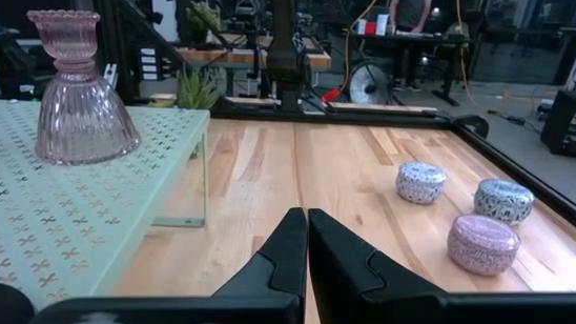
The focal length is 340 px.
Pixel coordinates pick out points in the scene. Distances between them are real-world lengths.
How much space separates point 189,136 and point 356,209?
253 millimetres

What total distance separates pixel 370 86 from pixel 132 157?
3473mm

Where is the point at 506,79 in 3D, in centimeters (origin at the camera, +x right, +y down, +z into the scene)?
(301.9, -114.1, 479.0)

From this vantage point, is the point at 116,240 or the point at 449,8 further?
the point at 449,8

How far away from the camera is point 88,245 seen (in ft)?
0.49

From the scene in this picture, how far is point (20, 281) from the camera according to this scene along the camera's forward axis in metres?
0.13

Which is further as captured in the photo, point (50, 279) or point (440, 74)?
point (440, 74)

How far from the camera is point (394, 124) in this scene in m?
0.76

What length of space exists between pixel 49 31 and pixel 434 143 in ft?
2.12

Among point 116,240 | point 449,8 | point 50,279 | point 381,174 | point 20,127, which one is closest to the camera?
point 50,279

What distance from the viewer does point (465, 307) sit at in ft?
0.12

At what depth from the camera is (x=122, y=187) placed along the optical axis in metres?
0.20

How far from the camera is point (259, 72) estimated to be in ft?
5.62

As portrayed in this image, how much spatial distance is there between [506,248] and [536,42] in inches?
213.42

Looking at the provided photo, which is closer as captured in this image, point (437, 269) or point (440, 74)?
point (437, 269)

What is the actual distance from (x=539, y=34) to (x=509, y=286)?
5.41 m

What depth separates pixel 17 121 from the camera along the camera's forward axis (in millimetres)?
288

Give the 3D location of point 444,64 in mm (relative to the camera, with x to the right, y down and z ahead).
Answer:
(2128, -1326, 4719)

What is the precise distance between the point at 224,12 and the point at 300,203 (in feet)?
6.32

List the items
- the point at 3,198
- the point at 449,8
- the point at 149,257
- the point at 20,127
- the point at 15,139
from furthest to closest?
the point at 449,8
the point at 149,257
the point at 20,127
the point at 15,139
the point at 3,198

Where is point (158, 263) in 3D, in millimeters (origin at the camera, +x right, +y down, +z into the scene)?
(-129, 101, 334)

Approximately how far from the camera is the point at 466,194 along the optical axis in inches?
19.75

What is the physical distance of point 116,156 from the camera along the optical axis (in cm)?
23.5
